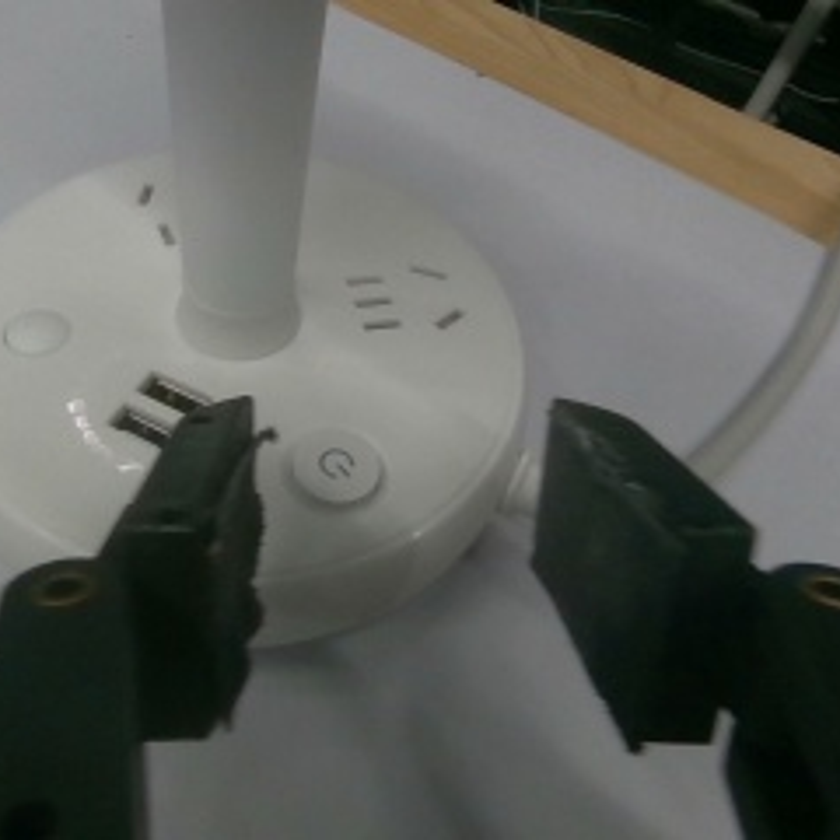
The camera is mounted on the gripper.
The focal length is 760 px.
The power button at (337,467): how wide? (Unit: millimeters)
Approximately 16 mm.
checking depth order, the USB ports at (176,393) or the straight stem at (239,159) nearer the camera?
The straight stem is nearer.
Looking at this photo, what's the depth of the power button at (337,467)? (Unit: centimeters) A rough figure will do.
That's 13 cm.
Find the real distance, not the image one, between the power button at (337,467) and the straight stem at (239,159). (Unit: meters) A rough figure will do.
Estimated: 0.05 m.
